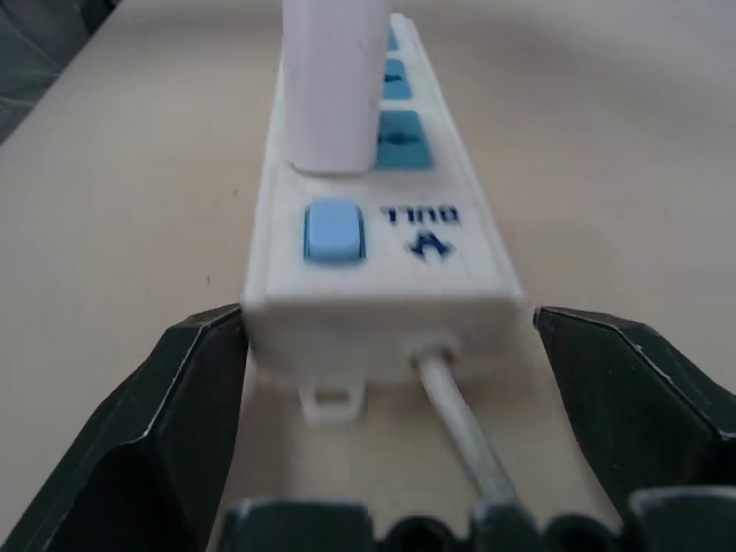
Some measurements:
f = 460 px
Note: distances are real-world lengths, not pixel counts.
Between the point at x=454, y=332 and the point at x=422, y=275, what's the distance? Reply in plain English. Straight-line distance, the point at x=454, y=332 to the point at x=422, y=275: 1.4 centimeters.
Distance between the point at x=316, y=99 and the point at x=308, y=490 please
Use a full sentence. The straight-line distance between the point at x=316, y=99 and the point at x=308, y=490 is 8.6 centimeters.
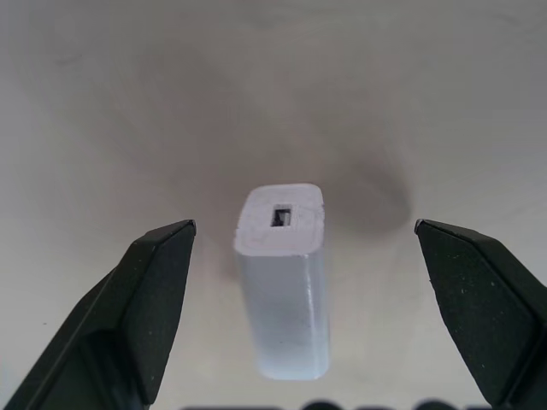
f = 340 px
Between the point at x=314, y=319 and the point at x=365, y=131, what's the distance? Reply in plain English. Straight-line distance, the point at x=314, y=319 to the point at x=365, y=131: 5.3 centimeters.
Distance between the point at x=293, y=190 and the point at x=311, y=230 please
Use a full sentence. The straight-line distance between the point at x=293, y=190 and the point at x=311, y=230 is 1.6 centimeters.
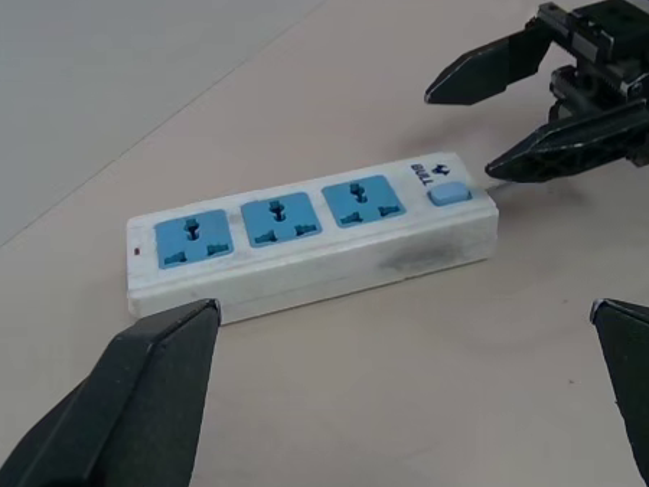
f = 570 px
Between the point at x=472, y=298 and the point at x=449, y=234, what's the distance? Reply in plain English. Straight-line distance, the point at x=472, y=298 to the point at x=449, y=234: 3.4 centimeters.
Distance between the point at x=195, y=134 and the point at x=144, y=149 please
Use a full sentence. The straight-line distance between the point at x=195, y=134 and the point at x=144, y=149 is 3.5 centimeters.
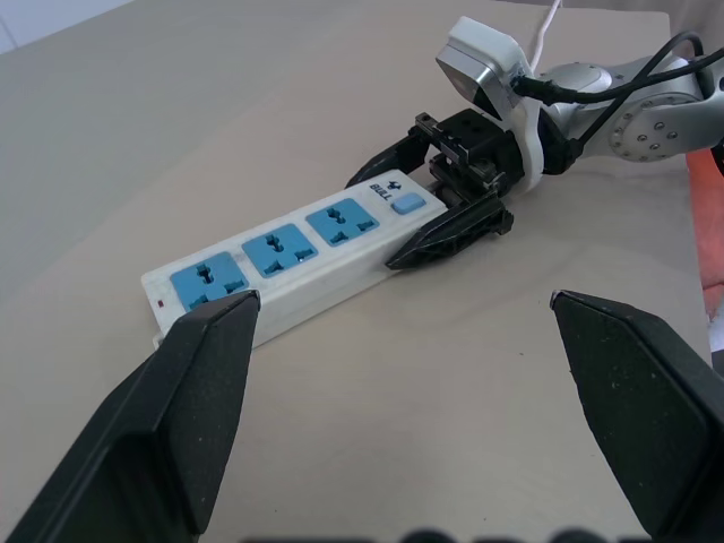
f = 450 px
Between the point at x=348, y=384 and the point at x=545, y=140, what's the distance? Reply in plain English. Straight-line distance, the point at x=348, y=384 to the point at x=545, y=140: 20.1 centimeters.
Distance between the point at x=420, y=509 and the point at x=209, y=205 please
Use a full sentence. The straight-line distance between the point at x=420, y=509 and the point at x=209, y=205 is 26.1 centimeters.
